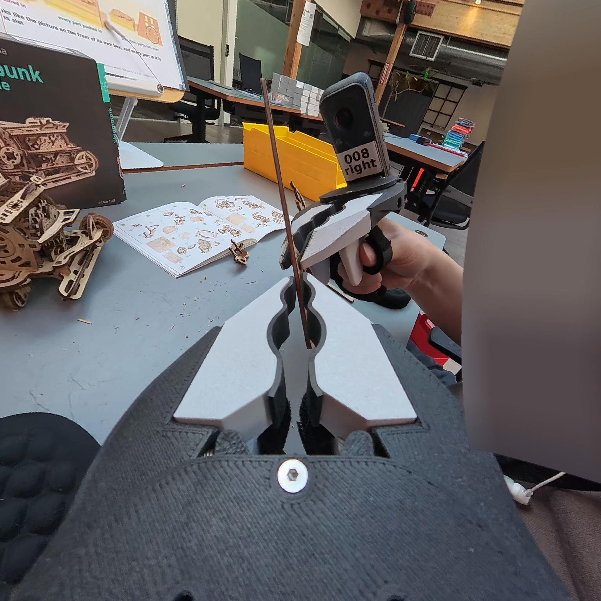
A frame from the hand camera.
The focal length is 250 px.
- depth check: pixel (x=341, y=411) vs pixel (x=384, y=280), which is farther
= pixel (x=384, y=280)
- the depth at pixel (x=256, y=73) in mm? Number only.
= 3358
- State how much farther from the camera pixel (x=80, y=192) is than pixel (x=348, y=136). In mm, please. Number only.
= 115
